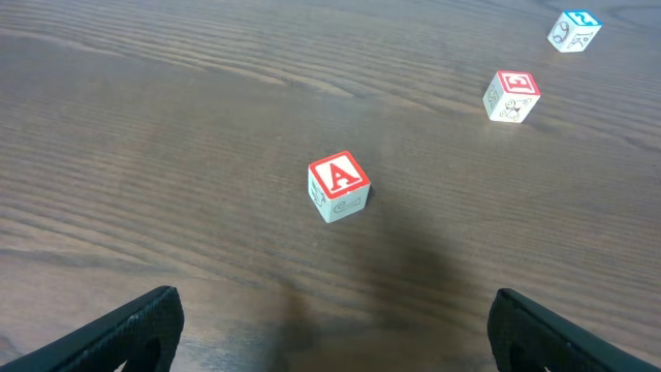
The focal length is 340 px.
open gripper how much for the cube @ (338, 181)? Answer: about 39 mm
